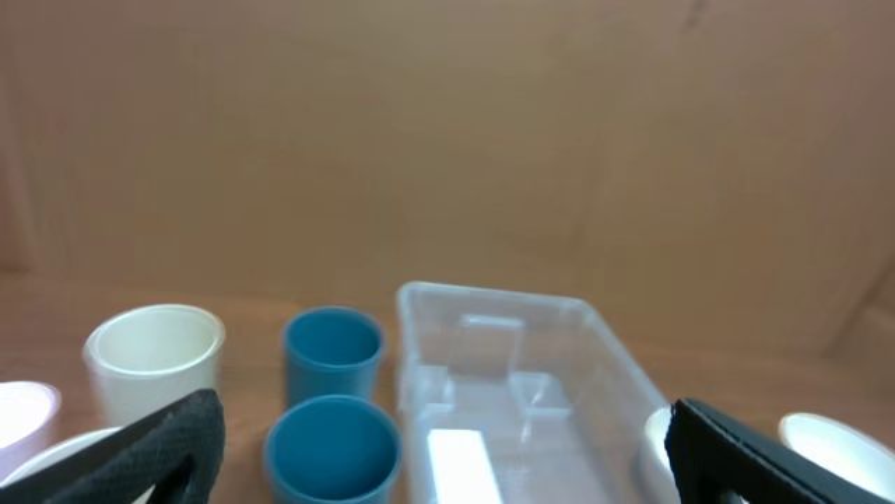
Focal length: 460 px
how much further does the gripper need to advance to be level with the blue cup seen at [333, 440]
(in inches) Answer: 7.3
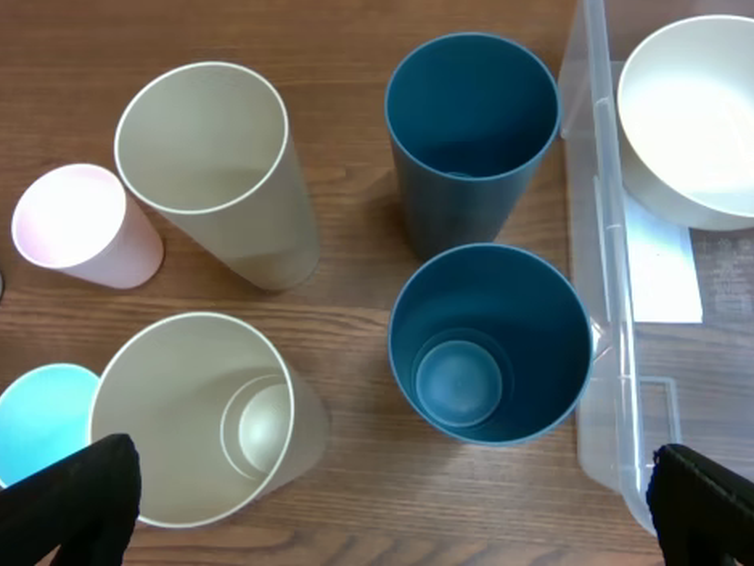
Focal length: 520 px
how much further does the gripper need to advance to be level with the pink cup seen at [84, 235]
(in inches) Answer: 10.6
